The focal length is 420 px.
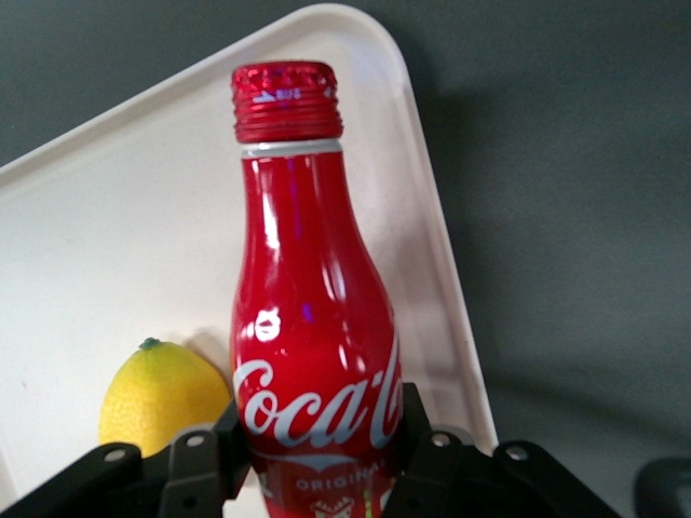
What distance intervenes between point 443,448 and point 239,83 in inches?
3.88

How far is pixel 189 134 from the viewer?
20.1 centimetres

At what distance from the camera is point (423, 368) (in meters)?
0.178

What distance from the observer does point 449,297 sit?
6.64 inches

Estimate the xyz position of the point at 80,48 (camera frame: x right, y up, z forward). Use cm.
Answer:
(-14.3, 11.2, 21.9)

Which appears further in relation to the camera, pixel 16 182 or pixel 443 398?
pixel 16 182

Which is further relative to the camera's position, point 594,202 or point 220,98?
point 220,98

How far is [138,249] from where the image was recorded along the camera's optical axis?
0.224 m

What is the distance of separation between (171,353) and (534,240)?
6.39 inches

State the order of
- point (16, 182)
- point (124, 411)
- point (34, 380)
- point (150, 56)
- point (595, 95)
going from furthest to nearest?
1. point (34, 380)
2. point (16, 182)
3. point (150, 56)
4. point (124, 411)
5. point (595, 95)

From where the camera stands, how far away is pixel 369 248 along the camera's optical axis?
0.178 metres

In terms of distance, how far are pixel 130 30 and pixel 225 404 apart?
0.189 m

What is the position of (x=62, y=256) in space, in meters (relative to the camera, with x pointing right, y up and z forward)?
(-0.174, 0.002, 0.248)

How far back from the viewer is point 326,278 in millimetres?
97

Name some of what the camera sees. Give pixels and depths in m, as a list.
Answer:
- lemon (163, 394): 0.175 m
- coke bottle (308, 313): 0.096 m

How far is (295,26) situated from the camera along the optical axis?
0.564 feet

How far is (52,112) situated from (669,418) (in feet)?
1.077

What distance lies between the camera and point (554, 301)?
15.6 centimetres
